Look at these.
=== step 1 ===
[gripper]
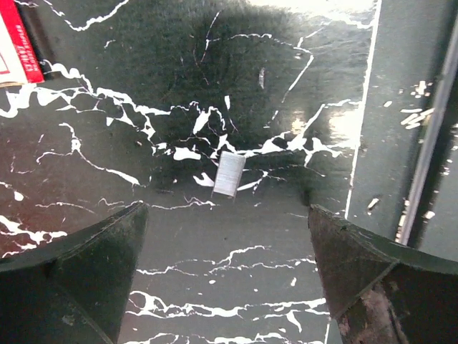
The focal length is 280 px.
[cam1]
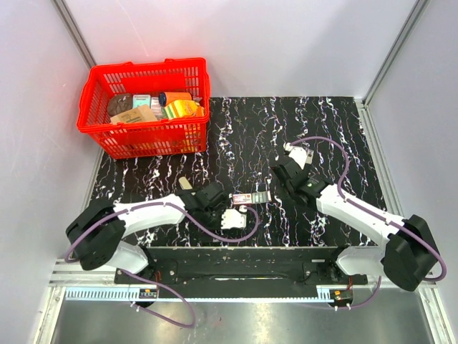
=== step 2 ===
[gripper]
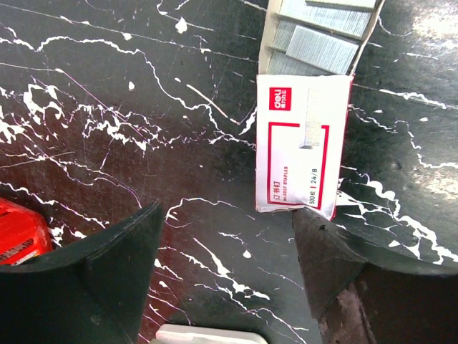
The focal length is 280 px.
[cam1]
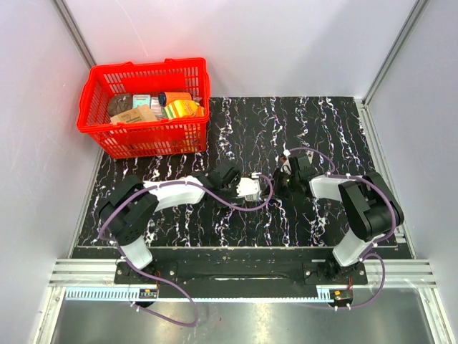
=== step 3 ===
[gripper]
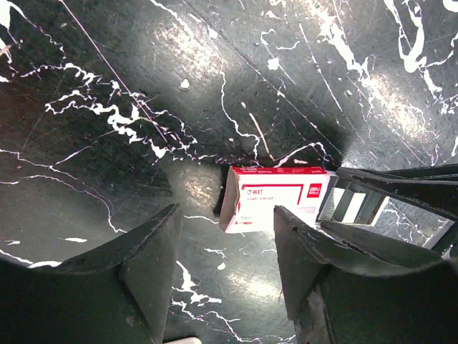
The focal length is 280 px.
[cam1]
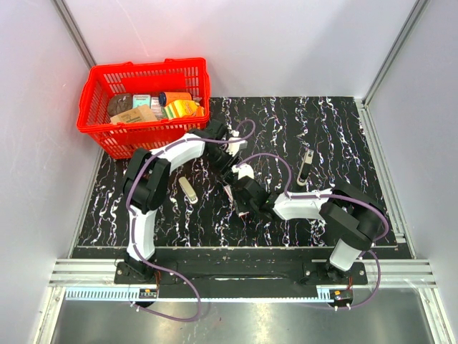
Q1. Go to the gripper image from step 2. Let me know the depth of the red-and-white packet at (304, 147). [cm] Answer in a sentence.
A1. The camera is 11.9 centimetres from the red-and-white packet at (304, 147).

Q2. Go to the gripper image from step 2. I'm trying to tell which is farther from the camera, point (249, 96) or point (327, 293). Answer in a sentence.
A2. Point (249, 96) is more distant.

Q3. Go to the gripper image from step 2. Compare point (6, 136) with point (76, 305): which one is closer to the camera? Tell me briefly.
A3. Going with point (76, 305).

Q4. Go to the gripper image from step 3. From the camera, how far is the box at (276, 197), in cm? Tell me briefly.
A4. 17.1 centimetres from the camera.

